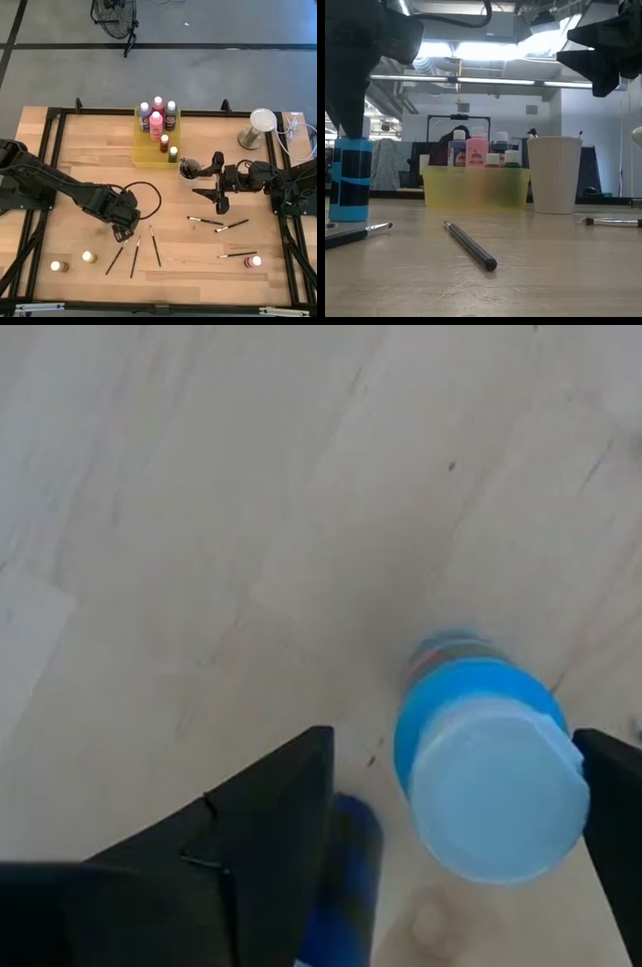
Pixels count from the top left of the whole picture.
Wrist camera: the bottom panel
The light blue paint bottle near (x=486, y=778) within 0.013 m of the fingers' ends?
no
